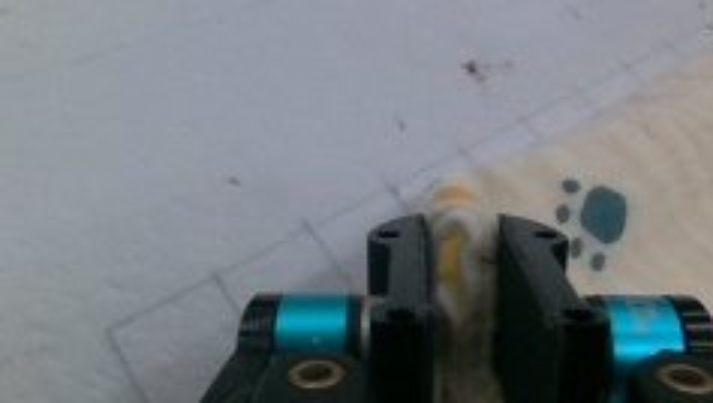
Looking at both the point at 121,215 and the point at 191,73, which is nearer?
the point at 121,215

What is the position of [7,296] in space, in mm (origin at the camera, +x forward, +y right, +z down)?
(109, -57, 16)

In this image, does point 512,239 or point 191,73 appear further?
point 191,73

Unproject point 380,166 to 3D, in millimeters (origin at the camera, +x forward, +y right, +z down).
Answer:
(137, 5, -7)

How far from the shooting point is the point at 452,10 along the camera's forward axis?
0.556 ft

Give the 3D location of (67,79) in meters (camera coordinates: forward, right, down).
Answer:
(0.136, -0.058, -0.024)

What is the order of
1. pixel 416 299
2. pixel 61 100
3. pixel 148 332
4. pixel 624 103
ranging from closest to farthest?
pixel 416 299 → pixel 148 332 → pixel 61 100 → pixel 624 103

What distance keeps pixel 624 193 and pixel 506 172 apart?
0.023 m

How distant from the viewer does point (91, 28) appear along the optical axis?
0.475 feet

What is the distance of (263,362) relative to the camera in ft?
0.256

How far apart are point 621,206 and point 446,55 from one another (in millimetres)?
60

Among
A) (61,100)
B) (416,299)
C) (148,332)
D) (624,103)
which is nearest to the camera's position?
(416,299)

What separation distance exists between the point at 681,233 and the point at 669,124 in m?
0.027

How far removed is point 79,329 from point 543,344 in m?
0.075

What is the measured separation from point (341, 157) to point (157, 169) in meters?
0.036

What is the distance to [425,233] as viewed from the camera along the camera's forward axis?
0.323 ft

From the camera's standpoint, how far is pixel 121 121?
13.3 cm

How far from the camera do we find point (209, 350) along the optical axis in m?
0.110

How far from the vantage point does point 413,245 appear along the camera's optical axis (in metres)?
0.093

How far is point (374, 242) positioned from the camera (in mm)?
95

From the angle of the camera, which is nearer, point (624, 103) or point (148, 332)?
point (148, 332)

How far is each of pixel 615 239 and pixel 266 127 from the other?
0.073 m

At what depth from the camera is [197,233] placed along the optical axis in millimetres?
122
